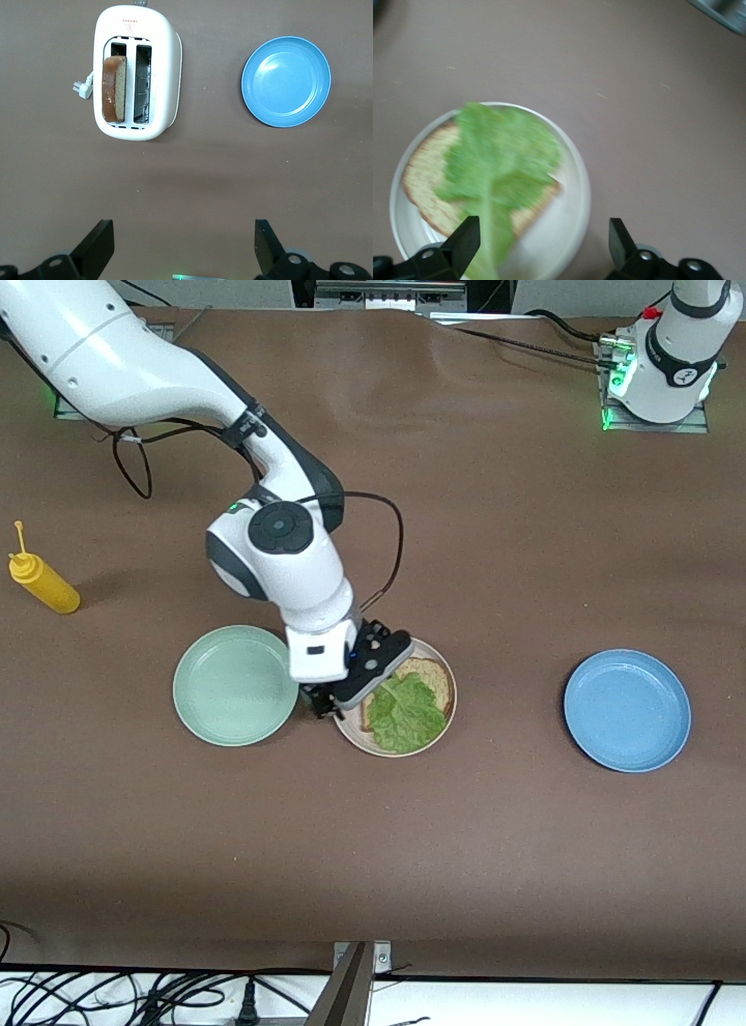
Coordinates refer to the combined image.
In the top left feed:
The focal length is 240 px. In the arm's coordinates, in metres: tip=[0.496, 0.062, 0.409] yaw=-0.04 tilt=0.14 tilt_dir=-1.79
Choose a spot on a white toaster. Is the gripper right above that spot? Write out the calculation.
White toaster: pixel (133, 75)
Going straight down, the gripper lands at: (200, 121)
Gap right in the image ≈ -0.104 m
Gap up in the image ≈ 0.105 m
Image right, in the arm's axes = (cos(yaw), sin(yaw)) = (cos(-0.04), sin(-0.04)) = (0.999, -0.040)
Image up, in the arm's axes = (-sin(yaw), cos(yaw)) = (0.040, 0.999)
Move = gap right · image right + gap up · image up = -0.104 · (0.999, -0.040) + 0.105 · (0.040, 0.999) = (-0.100, 0.109) m
Goal = tip + move = (0.496, 0.062) + (-0.100, 0.109) = (0.396, 0.171) m
Distance to move = √((-0.100)² + 0.109²) = 0.148 m
Lined up (within 0.02 m)? 0.148 ≥ 0.02, so no
